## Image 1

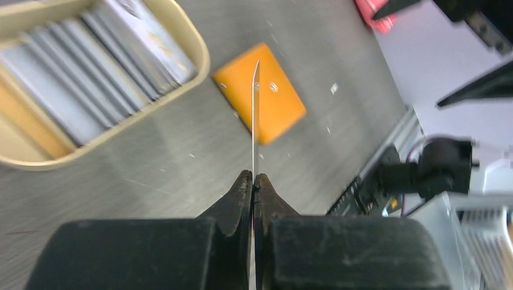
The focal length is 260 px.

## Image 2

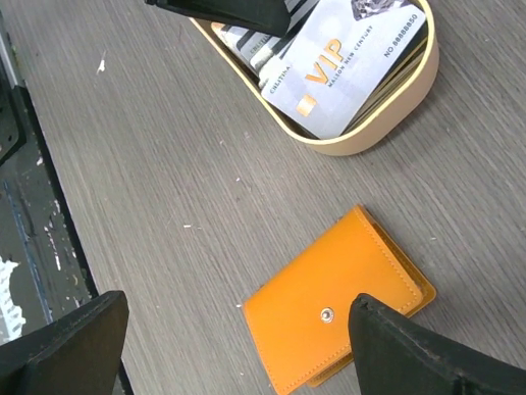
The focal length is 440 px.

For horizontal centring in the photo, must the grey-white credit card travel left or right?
left
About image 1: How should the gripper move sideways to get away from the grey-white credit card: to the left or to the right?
right
